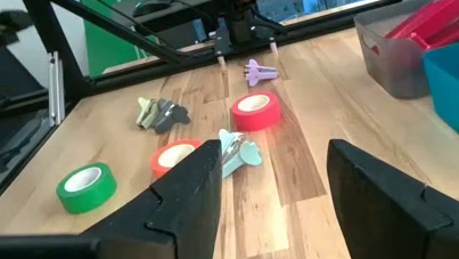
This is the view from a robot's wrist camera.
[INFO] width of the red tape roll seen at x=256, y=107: 6.3 centimetres
